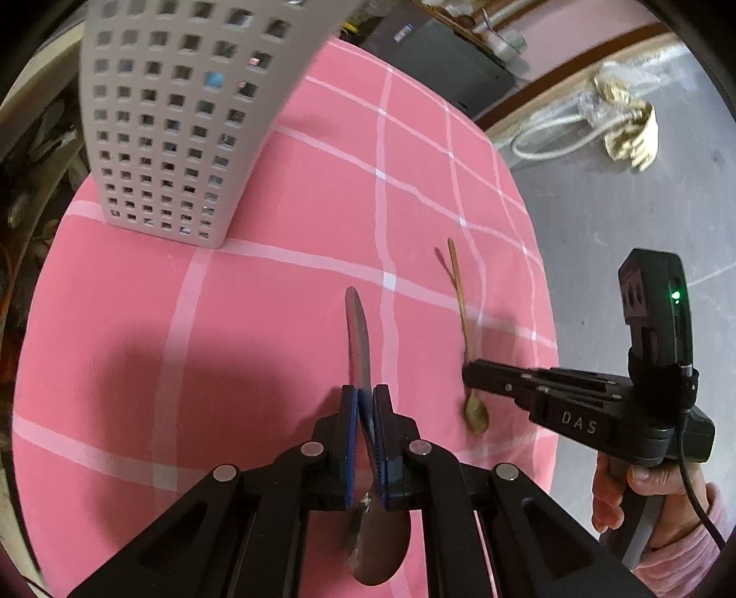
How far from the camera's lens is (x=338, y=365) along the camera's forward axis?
0.424ft

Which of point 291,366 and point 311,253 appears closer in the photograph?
point 291,366

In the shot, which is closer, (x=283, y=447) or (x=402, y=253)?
(x=283, y=447)

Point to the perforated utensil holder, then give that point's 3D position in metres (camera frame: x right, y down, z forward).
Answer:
(184, 115), at (-0.049, -0.057, 0.051)

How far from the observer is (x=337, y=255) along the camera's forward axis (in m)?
0.150

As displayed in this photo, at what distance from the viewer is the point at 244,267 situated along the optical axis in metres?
0.119

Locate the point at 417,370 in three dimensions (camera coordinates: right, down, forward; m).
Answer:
(0.030, 0.028, 0.155)

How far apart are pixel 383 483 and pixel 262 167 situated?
165 millimetres

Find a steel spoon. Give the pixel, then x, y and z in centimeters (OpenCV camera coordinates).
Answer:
[359,331], at (-0.2, 0.5, 13.8)

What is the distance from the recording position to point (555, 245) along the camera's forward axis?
26.10 inches

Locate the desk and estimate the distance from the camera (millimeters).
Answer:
(276, 285), 125 millimeters

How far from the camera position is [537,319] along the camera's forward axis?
10.88 inches

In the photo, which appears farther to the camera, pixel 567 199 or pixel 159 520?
pixel 567 199

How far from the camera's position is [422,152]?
25.1 cm

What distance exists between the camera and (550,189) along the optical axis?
26.37 inches

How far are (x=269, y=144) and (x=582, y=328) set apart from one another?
77.0cm

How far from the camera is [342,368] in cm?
13.0

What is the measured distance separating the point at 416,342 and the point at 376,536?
107mm

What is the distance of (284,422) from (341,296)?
0.067m

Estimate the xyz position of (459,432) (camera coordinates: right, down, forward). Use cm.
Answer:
(6.1, 7.1, 16.4)
